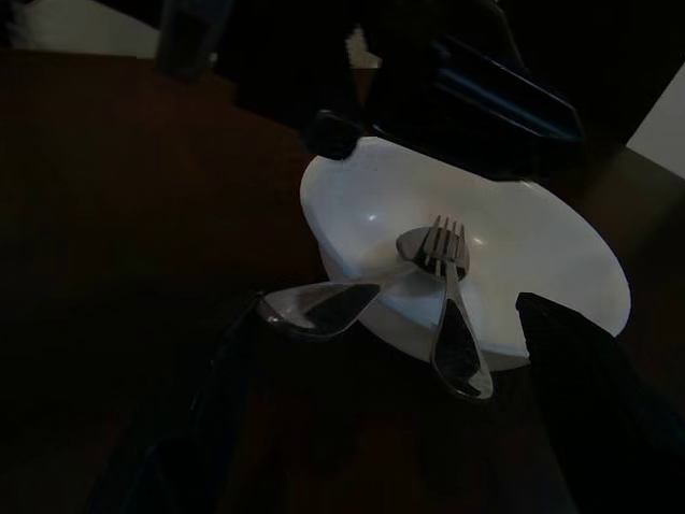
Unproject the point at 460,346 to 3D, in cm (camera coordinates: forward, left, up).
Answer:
(12.9, -3.5, -2.7)

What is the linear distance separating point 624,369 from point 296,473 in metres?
0.12

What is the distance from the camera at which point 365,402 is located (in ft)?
0.59

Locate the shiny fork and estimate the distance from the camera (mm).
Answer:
[442, 257], 212 mm

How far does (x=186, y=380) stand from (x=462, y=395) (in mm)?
76

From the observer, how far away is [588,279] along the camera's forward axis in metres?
0.21

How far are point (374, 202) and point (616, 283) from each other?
0.415 feet

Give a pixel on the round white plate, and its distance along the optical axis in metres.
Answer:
[537,230], 0.245 metres

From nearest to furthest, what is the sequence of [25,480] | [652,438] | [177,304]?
[652,438] → [25,480] → [177,304]

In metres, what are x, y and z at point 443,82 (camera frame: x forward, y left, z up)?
(0.082, -0.019, 0.033)

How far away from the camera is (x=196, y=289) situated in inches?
8.12

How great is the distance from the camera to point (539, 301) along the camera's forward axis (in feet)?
0.33

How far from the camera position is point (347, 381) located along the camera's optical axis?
0.19 meters

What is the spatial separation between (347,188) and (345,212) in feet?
0.04

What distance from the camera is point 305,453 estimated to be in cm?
15.9

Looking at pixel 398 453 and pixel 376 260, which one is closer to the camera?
pixel 398 453

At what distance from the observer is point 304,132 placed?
0.320ft

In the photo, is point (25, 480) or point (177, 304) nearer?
point (25, 480)

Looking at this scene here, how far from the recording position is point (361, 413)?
0.18 meters
